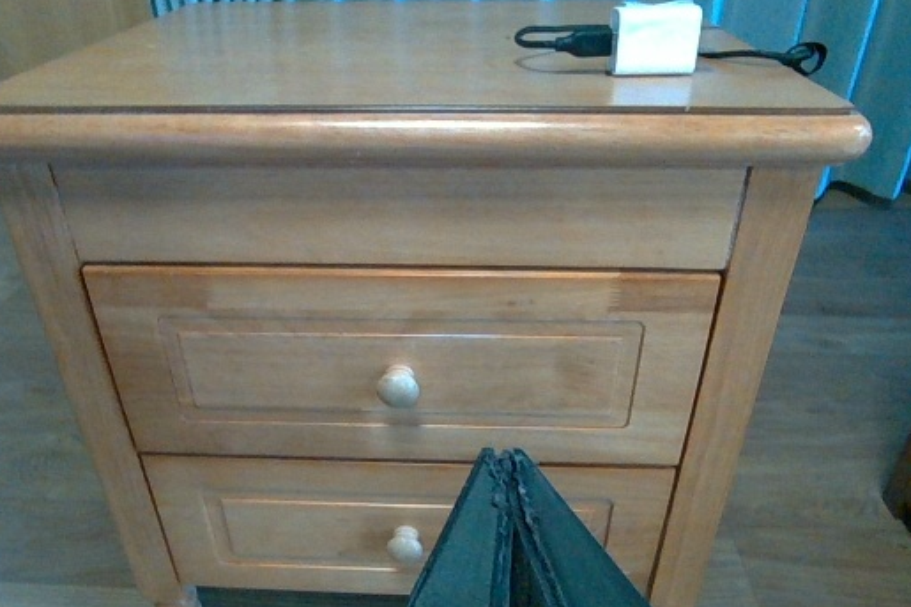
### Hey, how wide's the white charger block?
~4.9 centimetres

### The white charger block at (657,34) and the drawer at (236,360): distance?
~31.5 centimetres

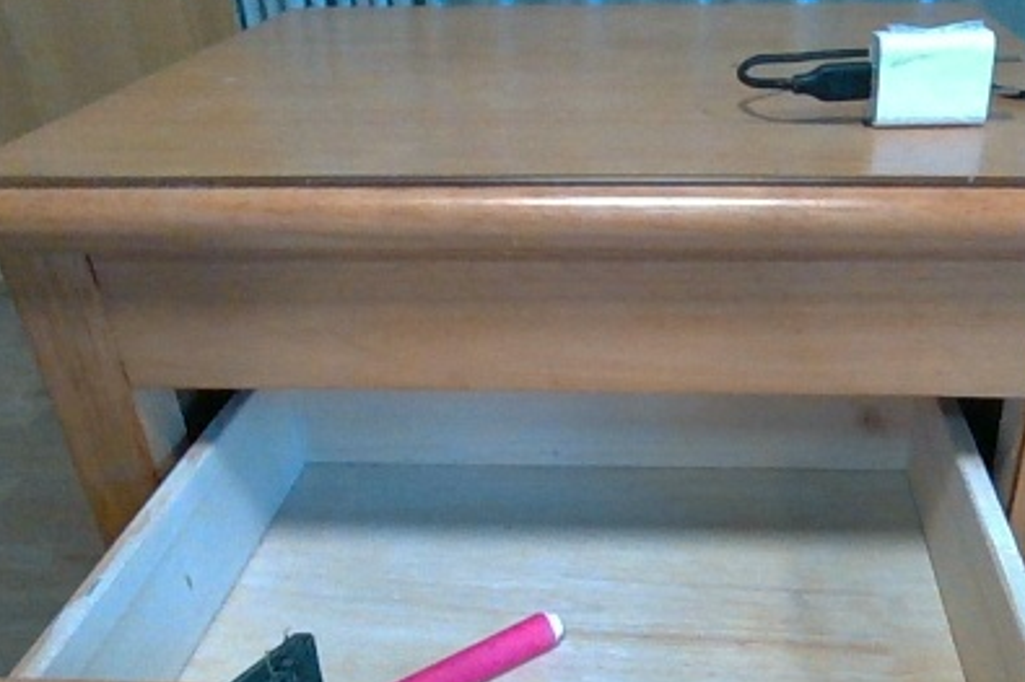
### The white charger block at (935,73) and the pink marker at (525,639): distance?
~28.8 centimetres

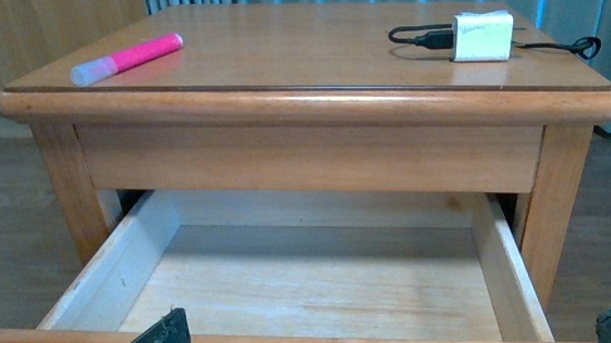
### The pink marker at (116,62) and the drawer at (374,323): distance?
~31.1 centimetres

